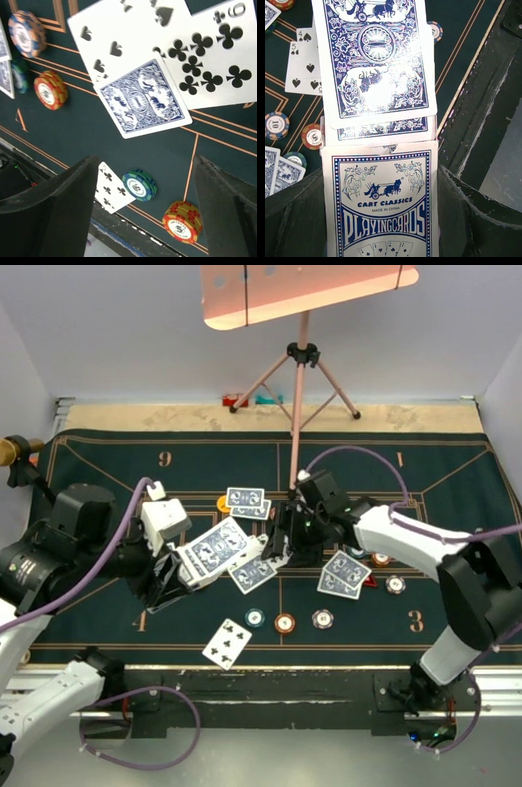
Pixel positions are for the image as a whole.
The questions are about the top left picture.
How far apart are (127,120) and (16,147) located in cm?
32.2

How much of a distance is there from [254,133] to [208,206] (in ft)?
0.239

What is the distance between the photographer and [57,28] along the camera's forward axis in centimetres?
22.8

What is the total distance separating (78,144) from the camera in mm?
315

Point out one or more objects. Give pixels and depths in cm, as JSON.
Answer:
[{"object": "blue-backed card", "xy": [143, 99], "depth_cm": 20.4}]

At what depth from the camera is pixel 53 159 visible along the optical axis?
0.388 meters

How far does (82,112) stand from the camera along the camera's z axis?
0.272 meters

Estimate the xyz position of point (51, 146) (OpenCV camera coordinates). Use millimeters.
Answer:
(-118, 27, 368)

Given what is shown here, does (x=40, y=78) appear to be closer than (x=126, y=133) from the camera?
No

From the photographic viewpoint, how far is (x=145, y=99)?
0.203 m

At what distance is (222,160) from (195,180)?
5.3 cm

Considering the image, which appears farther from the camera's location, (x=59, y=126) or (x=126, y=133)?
(x=59, y=126)

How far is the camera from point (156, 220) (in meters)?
0.289

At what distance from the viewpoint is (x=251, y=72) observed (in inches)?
5.43

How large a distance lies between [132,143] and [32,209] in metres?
0.178

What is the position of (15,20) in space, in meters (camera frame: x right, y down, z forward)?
(-0.109, -0.105, 0.234)

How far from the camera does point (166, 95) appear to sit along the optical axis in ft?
0.611

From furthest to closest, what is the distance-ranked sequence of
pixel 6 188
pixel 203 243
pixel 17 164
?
pixel 17 164 → pixel 6 188 → pixel 203 243
